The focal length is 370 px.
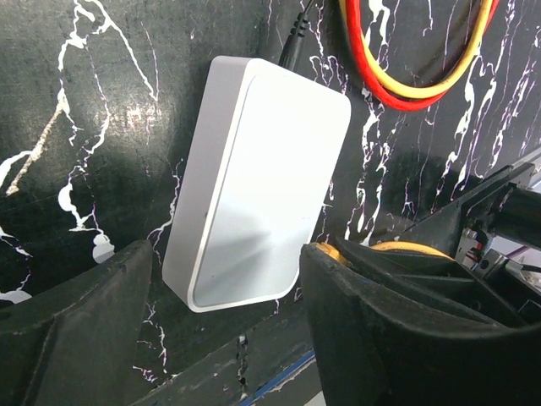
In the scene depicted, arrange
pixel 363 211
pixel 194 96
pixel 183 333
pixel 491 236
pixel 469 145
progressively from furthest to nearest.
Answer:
pixel 491 236 > pixel 469 145 > pixel 363 211 > pixel 183 333 > pixel 194 96

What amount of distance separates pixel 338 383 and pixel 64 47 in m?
0.125

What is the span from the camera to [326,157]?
174mm

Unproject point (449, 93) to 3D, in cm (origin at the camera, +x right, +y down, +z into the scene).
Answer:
(13.4, -8.2, 29.1)

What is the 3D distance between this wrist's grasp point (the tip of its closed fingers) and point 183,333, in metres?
0.063

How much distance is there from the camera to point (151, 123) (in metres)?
0.132

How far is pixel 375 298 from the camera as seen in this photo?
91mm

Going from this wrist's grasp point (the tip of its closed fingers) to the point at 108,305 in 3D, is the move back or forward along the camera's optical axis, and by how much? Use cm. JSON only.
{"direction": "back", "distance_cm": 5.4}

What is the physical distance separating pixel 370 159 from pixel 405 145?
42 millimetres

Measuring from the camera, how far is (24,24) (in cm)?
9.5

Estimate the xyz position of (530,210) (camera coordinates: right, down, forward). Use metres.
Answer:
(0.285, 0.008, 0.434)

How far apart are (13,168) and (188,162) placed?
62 mm

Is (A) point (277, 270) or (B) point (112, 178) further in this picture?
(A) point (277, 270)

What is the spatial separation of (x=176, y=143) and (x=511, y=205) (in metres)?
0.438

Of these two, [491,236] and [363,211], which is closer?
[363,211]

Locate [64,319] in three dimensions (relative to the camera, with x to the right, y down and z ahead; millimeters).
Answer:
(-42, 24, 69)

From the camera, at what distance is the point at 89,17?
105 mm

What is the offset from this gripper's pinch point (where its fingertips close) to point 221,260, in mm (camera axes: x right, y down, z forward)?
(-1, 4, 0)

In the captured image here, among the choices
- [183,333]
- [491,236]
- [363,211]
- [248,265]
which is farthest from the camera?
[491,236]

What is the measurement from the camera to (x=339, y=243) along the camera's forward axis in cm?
22.2

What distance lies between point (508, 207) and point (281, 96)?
0.411 meters

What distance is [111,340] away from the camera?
9.7 cm

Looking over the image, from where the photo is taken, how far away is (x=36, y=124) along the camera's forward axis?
10.5 centimetres

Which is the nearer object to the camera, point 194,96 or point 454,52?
point 194,96

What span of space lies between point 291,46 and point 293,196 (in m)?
0.064

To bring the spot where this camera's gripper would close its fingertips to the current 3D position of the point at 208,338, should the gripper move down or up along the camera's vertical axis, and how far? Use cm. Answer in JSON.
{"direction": "down", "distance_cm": 5.5}

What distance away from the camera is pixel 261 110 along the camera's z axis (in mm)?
136
